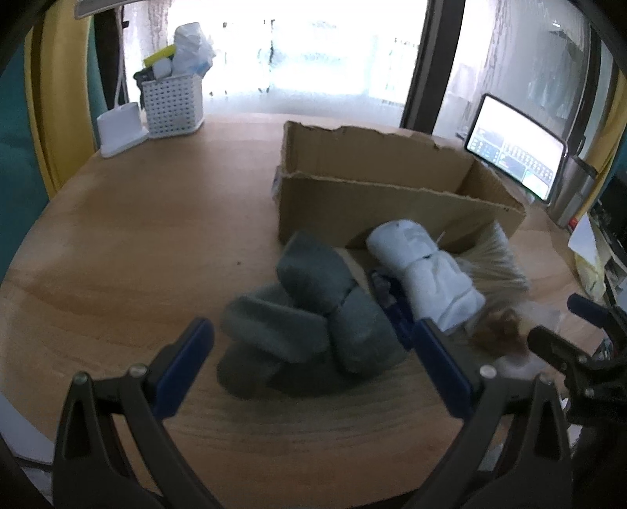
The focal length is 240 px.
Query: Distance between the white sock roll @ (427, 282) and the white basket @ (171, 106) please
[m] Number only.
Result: 0.439
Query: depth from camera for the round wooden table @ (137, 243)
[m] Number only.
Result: 0.185
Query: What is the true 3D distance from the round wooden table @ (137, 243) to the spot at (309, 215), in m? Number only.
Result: 0.165
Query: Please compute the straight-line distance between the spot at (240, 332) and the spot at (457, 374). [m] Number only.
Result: 0.103
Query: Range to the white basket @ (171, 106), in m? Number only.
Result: 0.296
